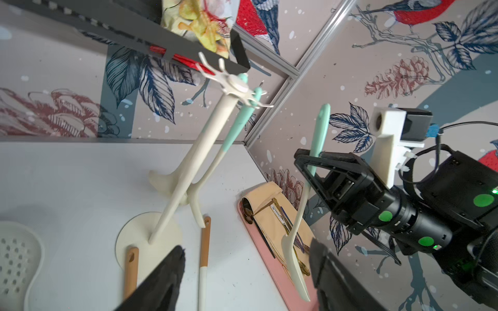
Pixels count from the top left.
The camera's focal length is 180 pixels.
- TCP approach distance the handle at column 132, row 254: 16.9 centimetres
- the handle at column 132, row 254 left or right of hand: left
